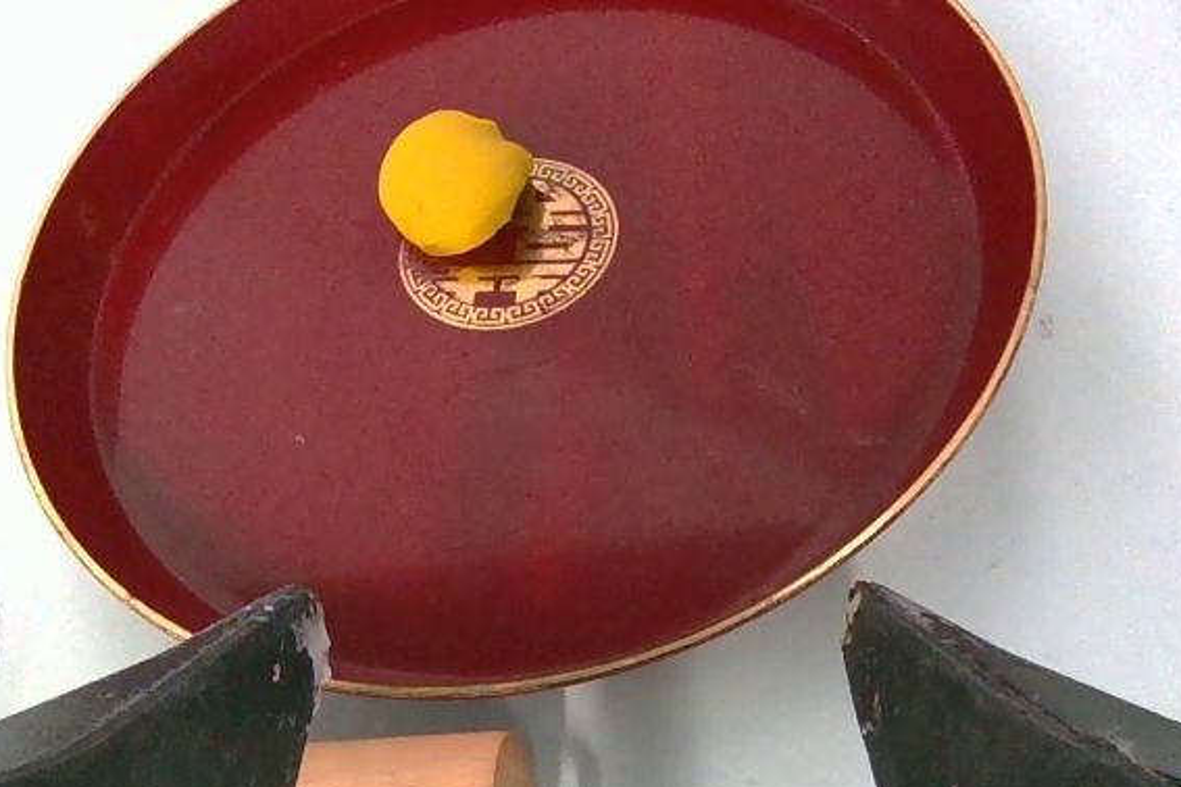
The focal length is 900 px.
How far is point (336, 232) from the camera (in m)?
0.30
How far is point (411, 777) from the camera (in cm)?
17.7
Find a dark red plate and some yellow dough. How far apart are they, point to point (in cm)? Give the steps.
Dark red plate: pixel (559, 438), depth ≈ 24.7 cm
Yellow dough: pixel (455, 167), depth ≈ 27.4 cm
Gap across the image ≈ 9.1 cm
Depth gap = 27.4 − 24.7 = 2.7 cm
Distance = √(gap across the image² + depth gap²) = √(9.1² + 2.7²) = 9.5 cm
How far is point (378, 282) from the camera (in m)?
0.28
